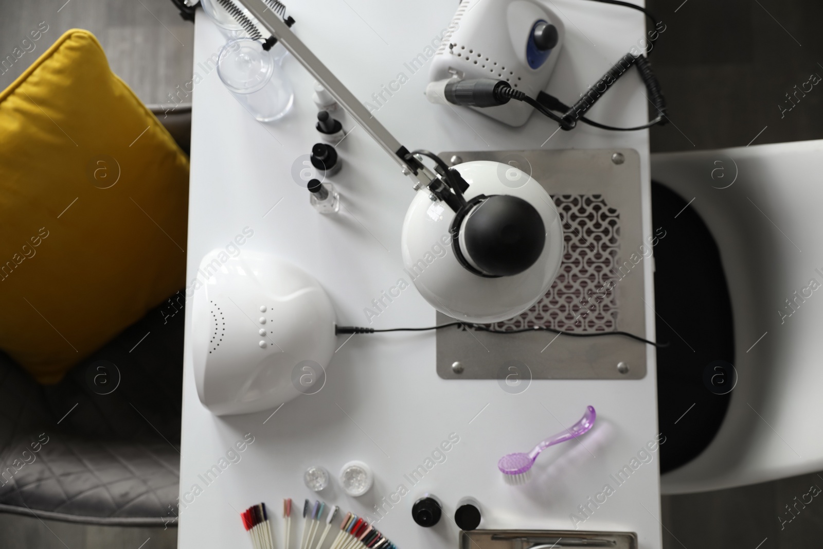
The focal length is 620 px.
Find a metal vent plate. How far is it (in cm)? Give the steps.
Position in the image: (578, 279)
Edge pixels: (514, 391), (618, 149)
Apparent size = √((618 − 514)² + (391 − 149)²) = 263 px
Physical size ≈ 28.7 cm
Depth = focal length × physical size / apparent size = 620 × 28.7 / 263 = 67.7 cm
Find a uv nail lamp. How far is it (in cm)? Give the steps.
Position in the image: (257, 332)
Edge pixels: (248, 412), (266, 254)
Apparent size = √((266 − 248)² + (412 − 254)²) = 159 px
Physical size ≈ 16.2 cm
Depth = focal length × physical size / apparent size = 620 × 16.2 / 159 = 63.2 cm
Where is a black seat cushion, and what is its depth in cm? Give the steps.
Position in the image: (689, 329)
Edge pixels: (679, 196), (694, 458)
Apparent size = √((694 − 679)² + (458 − 196)²) = 262 px
Physical size ≈ 32.4 cm
Depth = focal length × physical size / apparent size = 620 × 32.4 / 262 = 76.7 cm
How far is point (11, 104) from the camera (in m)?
0.681
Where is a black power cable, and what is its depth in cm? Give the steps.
Position in the image: (500, 332)
Edge pixels: (334, 326), (667, 344)
Apparent size = √((667 − 334)² + (344 − 326)²) = 333 px
Physical size ≈ 37.1 cm
Depth = focal length × physical size / apparent size = 620 × 37.1 / 333 = 69.1 cm
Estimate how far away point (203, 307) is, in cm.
62.9
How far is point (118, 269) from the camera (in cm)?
76.7
